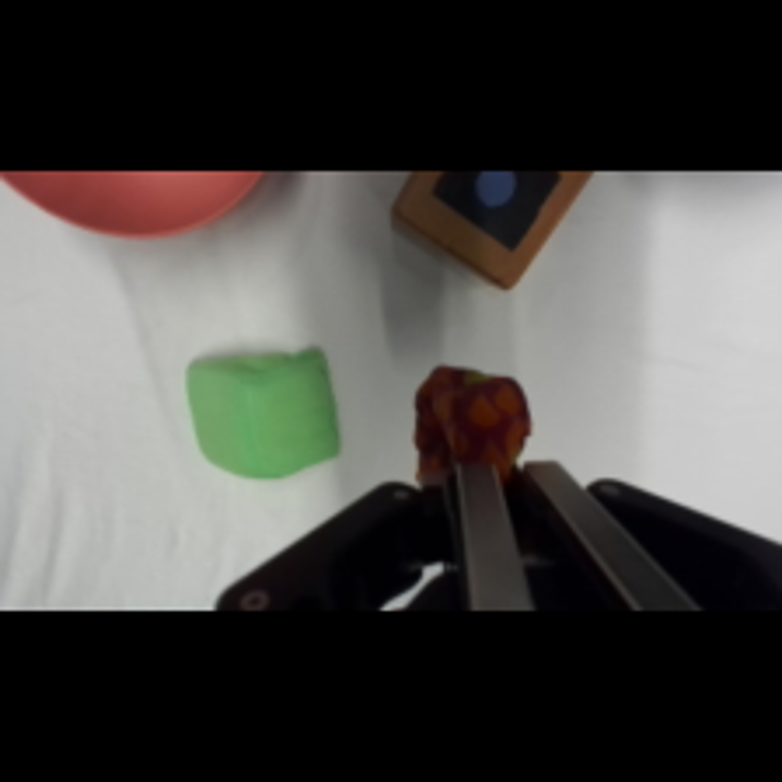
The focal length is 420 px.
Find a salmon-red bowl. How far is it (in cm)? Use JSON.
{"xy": [130, 204], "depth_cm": 24.8}
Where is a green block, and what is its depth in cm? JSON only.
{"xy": [270, 417], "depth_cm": 28.0}
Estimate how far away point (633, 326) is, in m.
0.306
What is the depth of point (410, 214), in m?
0.245
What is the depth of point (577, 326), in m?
0.305
